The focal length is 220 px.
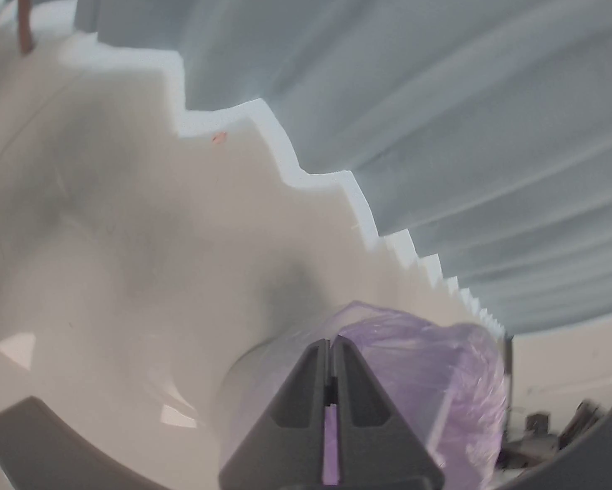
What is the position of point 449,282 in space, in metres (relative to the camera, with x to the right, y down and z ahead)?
(0.536, 0.148, 0.708)

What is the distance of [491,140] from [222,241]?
0.414m

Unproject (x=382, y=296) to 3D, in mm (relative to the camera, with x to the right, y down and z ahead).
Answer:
(160, 111, 440)

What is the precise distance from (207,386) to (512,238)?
713mm

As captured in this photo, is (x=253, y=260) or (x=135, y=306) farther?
(x=253, y=260)

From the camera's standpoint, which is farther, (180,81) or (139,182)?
(180,81)

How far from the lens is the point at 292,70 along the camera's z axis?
0.263 meters

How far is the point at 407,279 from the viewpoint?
522 mm

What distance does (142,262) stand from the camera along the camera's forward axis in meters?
0.205

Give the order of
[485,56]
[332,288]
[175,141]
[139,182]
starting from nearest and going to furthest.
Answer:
[485,56] < [139,182] < [175,141] < [332,288]

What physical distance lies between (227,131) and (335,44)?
0.201m

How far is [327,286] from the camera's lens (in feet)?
1.171

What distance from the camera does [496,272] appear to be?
57.5 cm

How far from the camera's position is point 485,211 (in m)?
0.363

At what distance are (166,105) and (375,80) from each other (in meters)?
0.290

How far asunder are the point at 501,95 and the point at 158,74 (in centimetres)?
52.5

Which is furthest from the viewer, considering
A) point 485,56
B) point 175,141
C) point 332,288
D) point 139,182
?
point 332,288

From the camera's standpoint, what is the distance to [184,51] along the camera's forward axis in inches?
8.84

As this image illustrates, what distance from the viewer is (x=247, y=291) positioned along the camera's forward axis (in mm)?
273

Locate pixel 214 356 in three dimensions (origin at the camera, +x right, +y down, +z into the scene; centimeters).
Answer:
(-10.6, 12.9, 22.7)

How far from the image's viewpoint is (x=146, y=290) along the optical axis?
20.2cm

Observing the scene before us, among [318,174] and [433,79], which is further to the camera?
[318,174]

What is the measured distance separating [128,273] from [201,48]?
245mm
